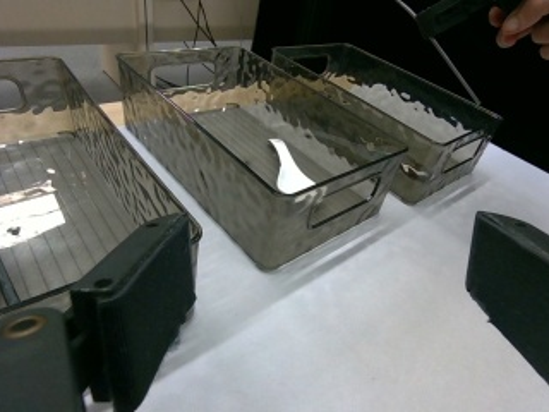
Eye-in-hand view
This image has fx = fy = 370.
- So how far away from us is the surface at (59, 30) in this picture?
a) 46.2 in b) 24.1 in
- a
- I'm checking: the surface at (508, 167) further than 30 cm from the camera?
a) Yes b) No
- a
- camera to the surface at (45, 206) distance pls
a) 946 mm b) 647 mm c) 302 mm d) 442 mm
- c
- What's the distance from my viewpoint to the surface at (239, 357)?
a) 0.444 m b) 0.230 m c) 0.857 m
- b
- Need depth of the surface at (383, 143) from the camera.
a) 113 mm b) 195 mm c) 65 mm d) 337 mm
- d
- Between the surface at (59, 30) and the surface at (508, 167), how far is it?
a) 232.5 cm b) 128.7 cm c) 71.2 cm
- b
